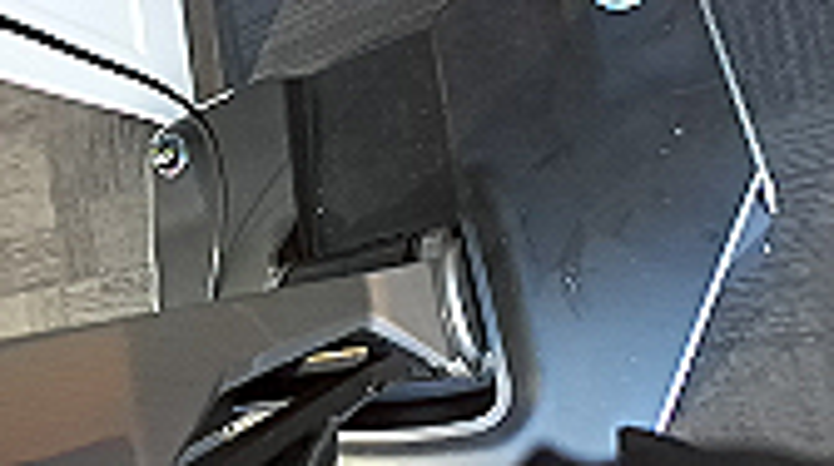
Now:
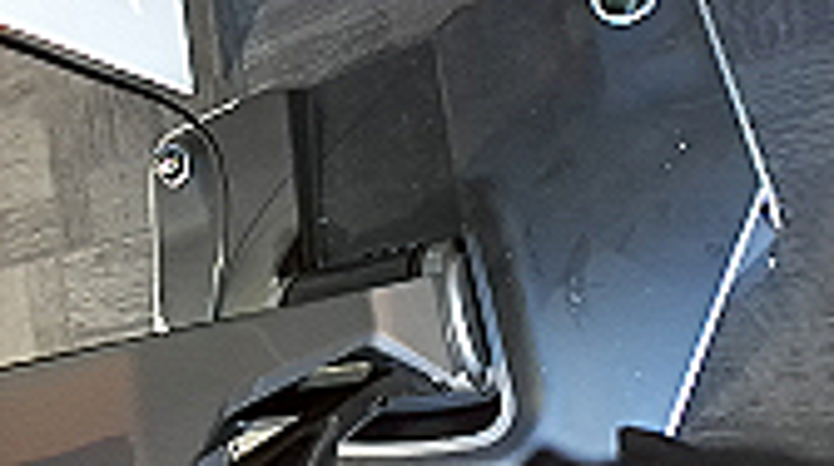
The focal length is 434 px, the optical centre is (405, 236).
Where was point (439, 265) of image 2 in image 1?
[435, 250]
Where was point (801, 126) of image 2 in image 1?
[797, 111]
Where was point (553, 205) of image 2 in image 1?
[549, 192]
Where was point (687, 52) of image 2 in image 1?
[683, 36]
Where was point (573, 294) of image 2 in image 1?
[568, 280]
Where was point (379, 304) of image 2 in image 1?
[375, 288]
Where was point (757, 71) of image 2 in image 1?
[753, 56]
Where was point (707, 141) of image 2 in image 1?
[702, 126]
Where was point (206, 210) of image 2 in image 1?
[201, 200]
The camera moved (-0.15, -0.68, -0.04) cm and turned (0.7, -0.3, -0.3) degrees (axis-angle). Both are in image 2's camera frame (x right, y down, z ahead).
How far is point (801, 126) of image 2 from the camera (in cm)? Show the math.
Match in image 1: (797, 111)
Lens distortion: small
With the camera's turn undone = (797, 111) rotated by (-0.7, 0.3, 0.3) degrees = (800, 118)
Disparity in y = 118 - 126 = -8 px, too small to triangulate
Depth ~ 39.7 cm
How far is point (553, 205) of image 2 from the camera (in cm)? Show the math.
Match in image 1: (549, 192)
Lens distortion: small
With the camera's turn undone = (549, 192) rotated by (-0.7, 0.3, 0.3) degrees = (552, 198)
Disparity in y = 198 - 205 = -7 px, too small to triangulate
Depth ~ 39.4 cm
